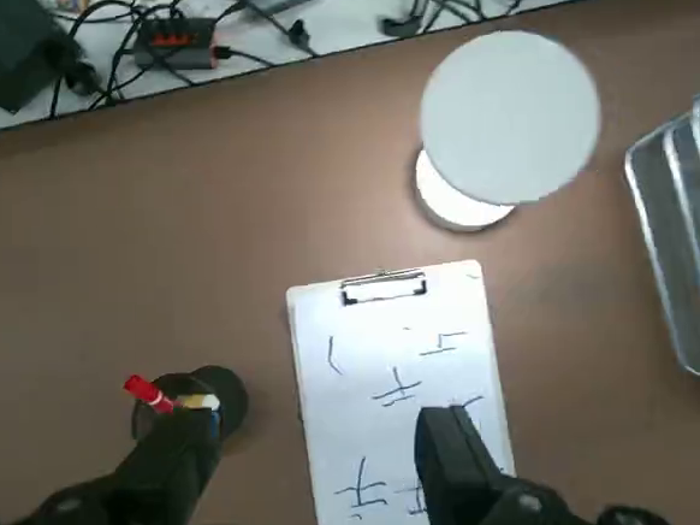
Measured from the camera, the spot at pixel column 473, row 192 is 31.3 cm away.
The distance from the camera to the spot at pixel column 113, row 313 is 54.4 cm.
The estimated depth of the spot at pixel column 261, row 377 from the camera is 52.8 cm.
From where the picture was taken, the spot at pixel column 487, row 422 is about 51.0 cm away.
